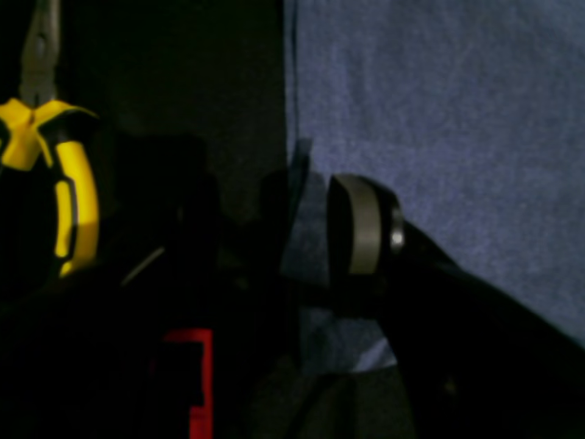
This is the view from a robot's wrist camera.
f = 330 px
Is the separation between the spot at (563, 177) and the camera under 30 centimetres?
Yes.
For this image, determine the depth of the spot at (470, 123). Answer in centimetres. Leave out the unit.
15.0
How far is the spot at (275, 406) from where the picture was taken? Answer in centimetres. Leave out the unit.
14.4
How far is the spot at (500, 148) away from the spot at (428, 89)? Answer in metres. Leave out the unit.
0.041
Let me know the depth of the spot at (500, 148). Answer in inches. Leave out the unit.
5.8
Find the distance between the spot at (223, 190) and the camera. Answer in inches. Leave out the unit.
6.0
